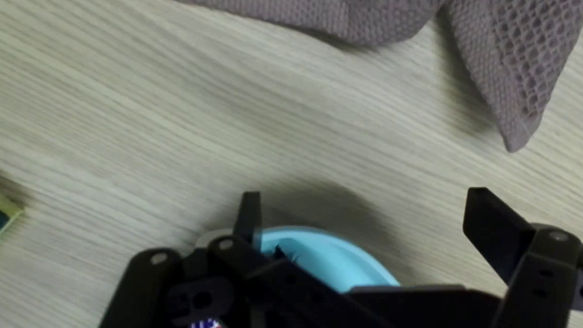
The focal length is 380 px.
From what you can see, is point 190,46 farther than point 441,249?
No

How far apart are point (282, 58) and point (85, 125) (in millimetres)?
106

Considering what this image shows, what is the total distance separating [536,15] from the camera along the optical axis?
0.571 ft

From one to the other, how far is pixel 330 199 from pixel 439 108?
7.6 cm

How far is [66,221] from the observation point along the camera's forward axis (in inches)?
8.15

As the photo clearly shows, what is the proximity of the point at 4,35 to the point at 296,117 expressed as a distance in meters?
0.15

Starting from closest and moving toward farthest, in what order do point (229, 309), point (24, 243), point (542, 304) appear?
point (542, 304), point (229, 309), point (24, 243)

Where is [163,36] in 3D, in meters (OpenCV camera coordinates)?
(-0.062, -0.063, 0.185)

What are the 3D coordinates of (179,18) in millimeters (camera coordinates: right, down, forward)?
(-54, -71, 183)

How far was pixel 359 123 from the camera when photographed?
20.1 cm

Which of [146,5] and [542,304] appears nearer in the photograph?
[542,304]

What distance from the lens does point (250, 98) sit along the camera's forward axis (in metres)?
0.20

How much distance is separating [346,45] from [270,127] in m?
0.06

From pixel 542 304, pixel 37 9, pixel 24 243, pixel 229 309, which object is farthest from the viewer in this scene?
pixel 24 243

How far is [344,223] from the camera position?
215 millimetres

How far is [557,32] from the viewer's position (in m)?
0.17

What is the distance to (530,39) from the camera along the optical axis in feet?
0.58

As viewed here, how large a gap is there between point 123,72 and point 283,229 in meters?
0.11

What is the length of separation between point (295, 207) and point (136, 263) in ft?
0.38

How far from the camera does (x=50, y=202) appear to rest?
204 mm

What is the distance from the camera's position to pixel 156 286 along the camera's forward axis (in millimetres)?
94

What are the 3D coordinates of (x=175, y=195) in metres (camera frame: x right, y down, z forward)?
(-0.063, 0.017, 0.206)
